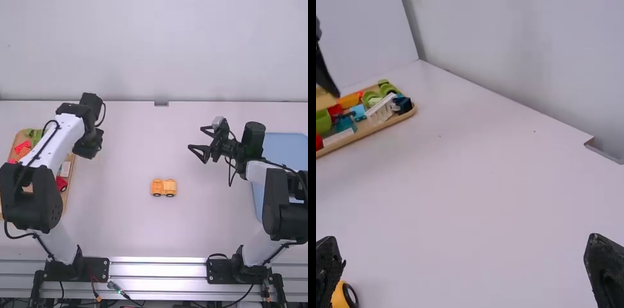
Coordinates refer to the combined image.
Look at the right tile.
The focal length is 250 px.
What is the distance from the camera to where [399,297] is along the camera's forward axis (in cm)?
25.2

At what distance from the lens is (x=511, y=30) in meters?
0.490

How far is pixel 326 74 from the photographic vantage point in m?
0.332

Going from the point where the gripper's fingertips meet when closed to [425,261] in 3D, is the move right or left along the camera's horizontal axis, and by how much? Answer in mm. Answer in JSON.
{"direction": "left", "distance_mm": 47}

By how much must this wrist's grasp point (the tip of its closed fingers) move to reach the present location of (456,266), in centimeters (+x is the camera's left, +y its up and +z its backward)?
(1.2, -8.5, -17.4)

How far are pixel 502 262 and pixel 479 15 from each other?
1.662ft

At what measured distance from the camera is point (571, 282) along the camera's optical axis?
0.238 meters

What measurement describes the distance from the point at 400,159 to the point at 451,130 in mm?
115

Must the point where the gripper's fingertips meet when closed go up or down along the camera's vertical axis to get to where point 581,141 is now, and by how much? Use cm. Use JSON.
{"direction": "up", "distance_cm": 5.6}

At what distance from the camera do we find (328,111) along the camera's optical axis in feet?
1.961

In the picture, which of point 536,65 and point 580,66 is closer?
point 580,66

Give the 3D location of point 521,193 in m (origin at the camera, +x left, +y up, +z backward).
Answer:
(-0.067, -0.052, -0.336)

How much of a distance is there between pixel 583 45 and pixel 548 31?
0.070 metres

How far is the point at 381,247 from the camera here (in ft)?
0.996

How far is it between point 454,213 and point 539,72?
1.028 ft

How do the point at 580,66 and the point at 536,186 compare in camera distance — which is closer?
the point at 536,186

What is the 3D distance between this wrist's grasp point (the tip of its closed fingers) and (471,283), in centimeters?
18.5

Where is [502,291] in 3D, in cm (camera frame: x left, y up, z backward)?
(-3.1, -13.3, -24.1)

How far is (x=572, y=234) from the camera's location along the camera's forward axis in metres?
0.278

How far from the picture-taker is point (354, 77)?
0.818m

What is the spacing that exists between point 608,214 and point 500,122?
25.5 cm

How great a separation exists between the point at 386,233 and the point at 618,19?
15.73 inches

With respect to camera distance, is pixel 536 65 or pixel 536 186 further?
pixel 536 65

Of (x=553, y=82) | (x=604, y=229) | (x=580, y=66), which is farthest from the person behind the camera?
(x=553, y=82)

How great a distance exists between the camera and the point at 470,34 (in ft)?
2.015

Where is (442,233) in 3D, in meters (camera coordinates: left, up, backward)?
(0.034, -0.097, -0.306)

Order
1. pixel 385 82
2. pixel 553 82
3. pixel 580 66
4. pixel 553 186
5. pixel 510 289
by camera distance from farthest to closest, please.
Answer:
pixel 385 82 > pixel 553 82 > pixel 580 66 > pixel 553 186 > pixel 510 289
